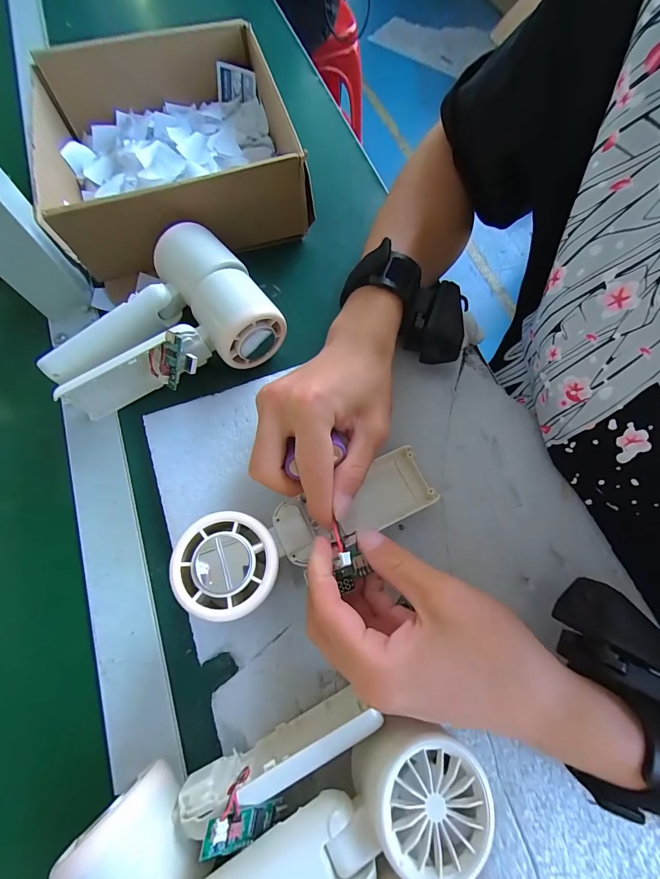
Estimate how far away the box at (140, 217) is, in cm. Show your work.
Edges: (35, 200), (305, 152)
True span ≈ 25.4 cm
Span in the image = √((305 − 35)² + (200 − 152)²) = 274 px
Focal length ≈ 360 px
Depth = focal length × true span ÷ span in the image = 360 × 25.4 ÷ 274 = 33.4 cm
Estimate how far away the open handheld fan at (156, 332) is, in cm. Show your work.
Edges: (88, 418), (244, 264)
True span ≈ 16.5 cm
Span in the image = √((244 − 88)² + (418 − 264)²) = 219 px
Depth = focal length × true span ÷ span in the image = 360 × 16.5 ÷ 219 = 27.1 cm
